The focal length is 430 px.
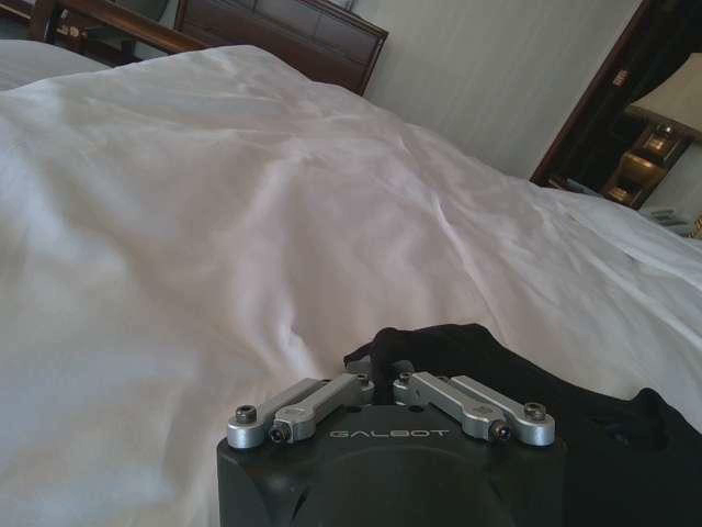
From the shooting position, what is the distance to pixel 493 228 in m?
0.61

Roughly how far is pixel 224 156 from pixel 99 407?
0.30 m

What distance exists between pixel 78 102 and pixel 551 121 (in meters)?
3.46

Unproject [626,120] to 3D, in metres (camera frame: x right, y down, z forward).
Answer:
(1.907, -1.034, 2.986)

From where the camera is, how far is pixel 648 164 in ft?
6.75

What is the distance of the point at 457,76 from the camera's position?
301.7 centimetres

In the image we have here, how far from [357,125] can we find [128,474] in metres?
0.77

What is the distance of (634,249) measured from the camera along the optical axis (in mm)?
985

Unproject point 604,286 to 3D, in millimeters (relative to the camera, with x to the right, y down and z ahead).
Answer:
(360, 24, 615)

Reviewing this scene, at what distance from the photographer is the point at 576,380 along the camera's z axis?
0.33m

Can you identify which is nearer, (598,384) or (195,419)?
(195,419)

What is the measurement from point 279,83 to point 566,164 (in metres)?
2.94

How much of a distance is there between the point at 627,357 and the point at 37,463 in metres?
0.46

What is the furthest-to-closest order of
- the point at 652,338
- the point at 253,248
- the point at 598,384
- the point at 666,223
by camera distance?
the point at 666,223 > the point at 652,338 > the point at 598,384 > the point at 253,248

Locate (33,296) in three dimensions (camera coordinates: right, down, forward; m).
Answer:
(-0.131, 0.011, 0.176)

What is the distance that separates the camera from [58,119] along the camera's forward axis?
0.994 ft

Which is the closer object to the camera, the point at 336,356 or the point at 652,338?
the point at 336,356

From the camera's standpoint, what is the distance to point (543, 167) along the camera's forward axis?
3.27 meters

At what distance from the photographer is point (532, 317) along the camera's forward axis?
15.43 inches

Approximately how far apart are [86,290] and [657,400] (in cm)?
39.4

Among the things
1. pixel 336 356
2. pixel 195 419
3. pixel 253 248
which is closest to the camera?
pixel 195 419

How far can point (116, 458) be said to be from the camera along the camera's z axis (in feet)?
0.47
